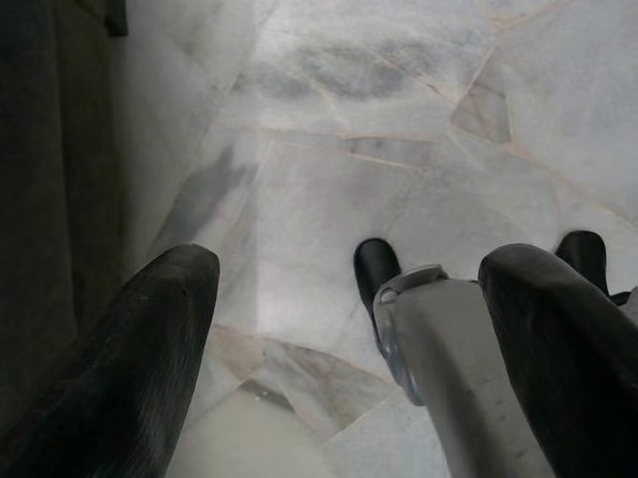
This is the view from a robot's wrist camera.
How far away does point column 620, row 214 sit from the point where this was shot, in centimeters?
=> 61.3 cm
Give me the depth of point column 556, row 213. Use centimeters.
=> 61.8 cm
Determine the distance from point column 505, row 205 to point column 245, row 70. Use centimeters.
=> 45.5 cm
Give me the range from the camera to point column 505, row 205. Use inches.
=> 24.5 in
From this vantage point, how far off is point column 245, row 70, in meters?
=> 0.635 m
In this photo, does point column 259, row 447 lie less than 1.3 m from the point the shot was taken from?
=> yes
